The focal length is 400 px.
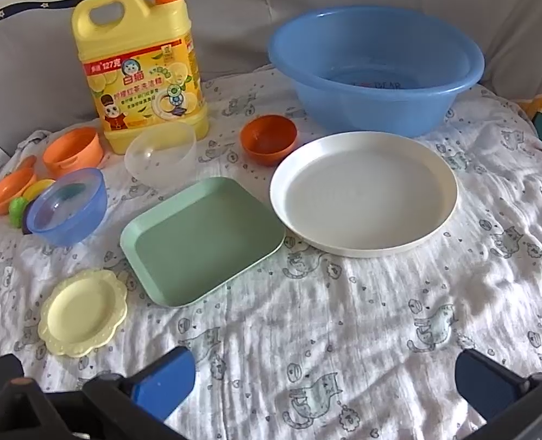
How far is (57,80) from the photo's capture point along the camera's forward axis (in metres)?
0.627

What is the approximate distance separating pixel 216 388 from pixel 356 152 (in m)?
0.310

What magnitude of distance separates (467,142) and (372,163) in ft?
0.431

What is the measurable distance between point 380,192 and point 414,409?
232mm

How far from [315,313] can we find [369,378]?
0.232 feet

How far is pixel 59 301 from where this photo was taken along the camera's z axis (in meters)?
0.357

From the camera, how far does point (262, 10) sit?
582 mm

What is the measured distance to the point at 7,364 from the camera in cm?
17.0

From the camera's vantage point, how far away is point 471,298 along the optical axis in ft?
0.965

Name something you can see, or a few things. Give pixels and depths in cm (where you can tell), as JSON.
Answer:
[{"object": "yellow detergent jug", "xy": [140, 70], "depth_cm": 46.3}, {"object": "blue bowl", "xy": [68, 206]}, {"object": "small dark orange bowl", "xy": [268, 139], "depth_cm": 48.1}, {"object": "small yellow scalloped plate", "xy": [83, 312], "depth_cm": 34.8}, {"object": "round white plate", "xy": [364, 193], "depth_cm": 41.1}, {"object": "large blue basin", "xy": [375, 67], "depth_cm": 59.6}]

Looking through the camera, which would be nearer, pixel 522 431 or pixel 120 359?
pixel 522 431

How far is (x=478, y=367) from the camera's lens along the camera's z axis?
0.100 metres

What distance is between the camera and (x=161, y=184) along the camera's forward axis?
459mm

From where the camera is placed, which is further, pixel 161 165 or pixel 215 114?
pixel 215 114

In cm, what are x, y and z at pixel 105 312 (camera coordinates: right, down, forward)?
(-15.5, 8.1, 34.5)

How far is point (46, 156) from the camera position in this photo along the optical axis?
0.527 m

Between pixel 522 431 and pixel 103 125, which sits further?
pixel 103 125

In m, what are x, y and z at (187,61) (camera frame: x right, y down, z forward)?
(-0.108, -0.198, 0.471)
